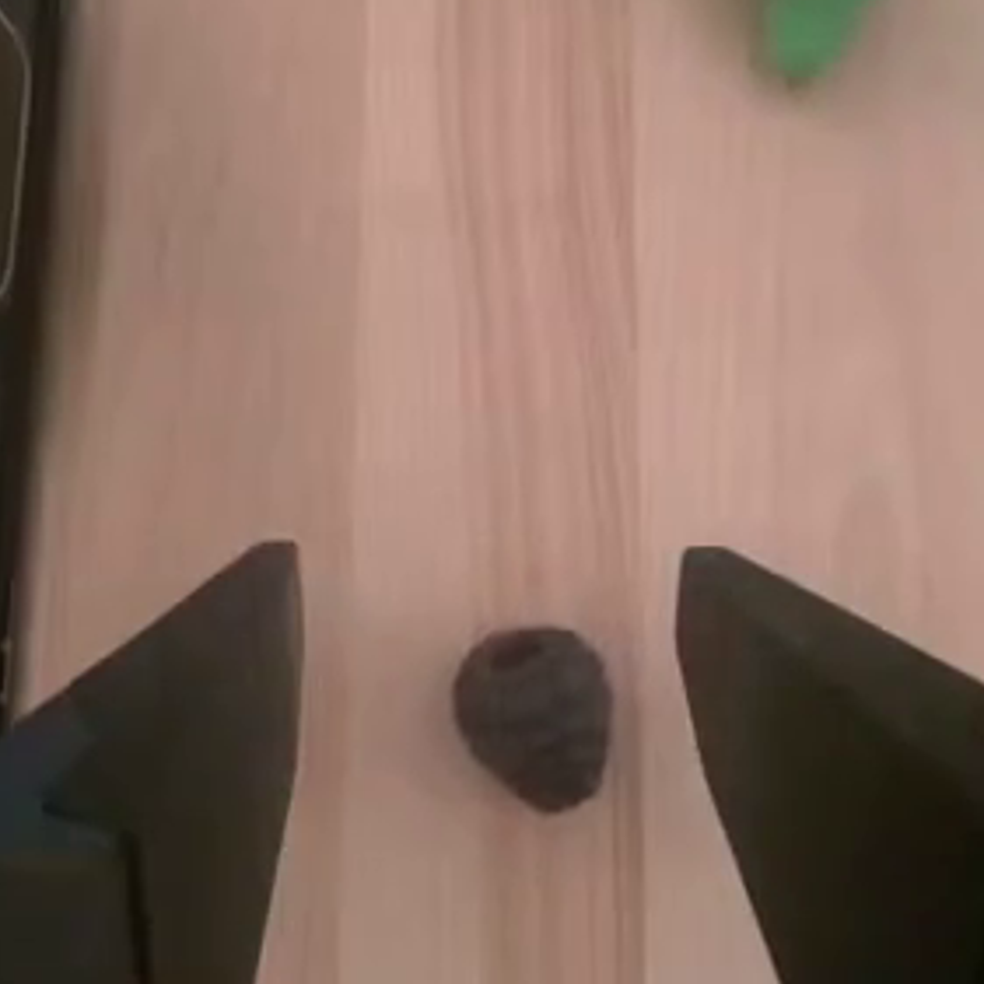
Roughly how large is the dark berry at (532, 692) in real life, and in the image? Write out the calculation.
Actual size ≈ 2.5 cm
Endpoints: (532, 628), (532, 807)
Size in pixels = 807 − 628 = 179 px
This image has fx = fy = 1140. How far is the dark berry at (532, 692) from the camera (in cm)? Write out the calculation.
Depth = focal length × actual size / size in pixels = 1140 × 2.5 / 179 = 15.9 cm
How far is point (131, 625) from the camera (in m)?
0.18
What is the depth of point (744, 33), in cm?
20.1
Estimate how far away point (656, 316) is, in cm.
19.0
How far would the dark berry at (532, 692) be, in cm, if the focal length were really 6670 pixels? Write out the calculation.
Depth = focal length × actual size / size in pixels = 6670 × 2.5 / 179 = 93.2 cm
